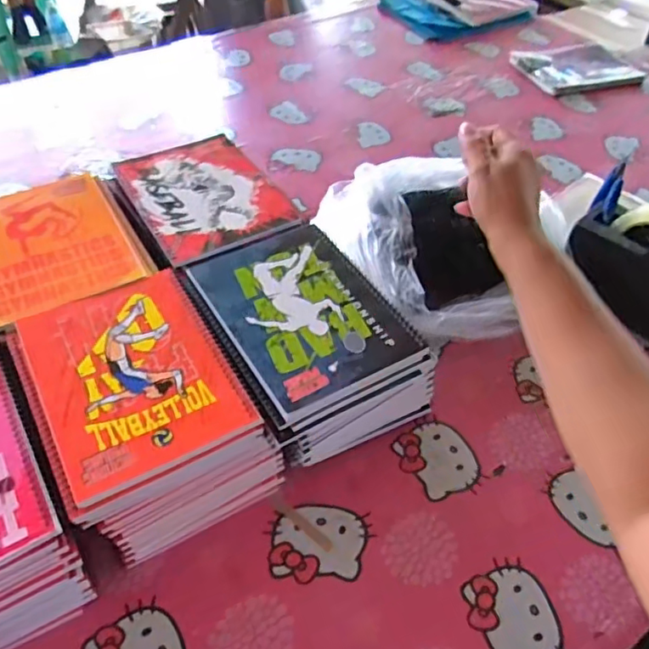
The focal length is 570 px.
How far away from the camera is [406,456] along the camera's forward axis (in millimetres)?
569

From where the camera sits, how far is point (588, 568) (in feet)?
1.64

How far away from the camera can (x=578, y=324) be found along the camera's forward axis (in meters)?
0.40

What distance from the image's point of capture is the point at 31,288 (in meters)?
0.54

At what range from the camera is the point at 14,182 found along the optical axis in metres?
0.85

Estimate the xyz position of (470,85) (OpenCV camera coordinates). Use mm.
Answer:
(273, -449, 1100)

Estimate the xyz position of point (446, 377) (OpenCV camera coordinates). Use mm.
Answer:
(133, 59, 630)

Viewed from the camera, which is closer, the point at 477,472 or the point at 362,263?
the point at 477,472

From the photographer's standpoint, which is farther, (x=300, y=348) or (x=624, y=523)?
(x=300, y=348)

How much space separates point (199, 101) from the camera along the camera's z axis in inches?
39.95

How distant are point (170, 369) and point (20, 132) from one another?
679 mm

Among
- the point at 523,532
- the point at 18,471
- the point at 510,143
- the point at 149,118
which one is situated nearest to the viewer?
the point at 18,471

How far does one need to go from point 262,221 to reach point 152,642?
41.1 cm

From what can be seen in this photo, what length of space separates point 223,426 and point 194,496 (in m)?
0.07

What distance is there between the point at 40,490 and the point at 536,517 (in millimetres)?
428

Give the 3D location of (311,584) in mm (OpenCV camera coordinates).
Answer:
(-12, 223, 483)

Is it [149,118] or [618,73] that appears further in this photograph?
[618,73]

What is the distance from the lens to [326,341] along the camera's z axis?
513 millimetres

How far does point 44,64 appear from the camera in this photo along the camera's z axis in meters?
2.10

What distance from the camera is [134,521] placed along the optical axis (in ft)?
1.47

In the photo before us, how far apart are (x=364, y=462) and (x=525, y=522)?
0.520 feet

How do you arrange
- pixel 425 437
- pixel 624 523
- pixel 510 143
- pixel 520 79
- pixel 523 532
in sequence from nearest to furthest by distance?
pixel 624 523 → pixel 510 143 → pixel 523 532 → pixel 425 437 → pixel 520 79

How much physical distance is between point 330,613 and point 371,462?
0.15 meters
